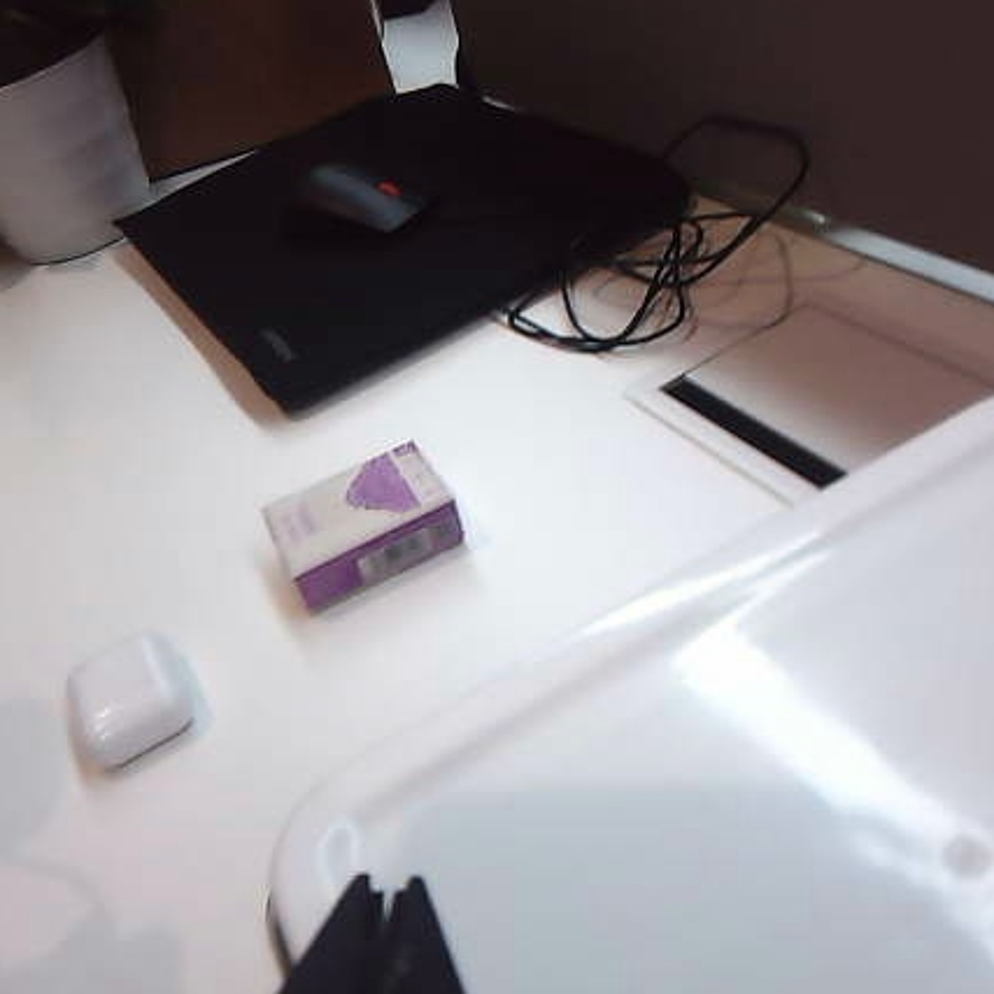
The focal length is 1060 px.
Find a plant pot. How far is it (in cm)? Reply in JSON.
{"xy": [40, 150], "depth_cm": 79.5}
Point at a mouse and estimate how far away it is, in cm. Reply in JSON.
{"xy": [345, 192], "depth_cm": 67.3}
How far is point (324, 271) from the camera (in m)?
0.652
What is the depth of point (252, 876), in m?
0.356
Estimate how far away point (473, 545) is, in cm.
45.6
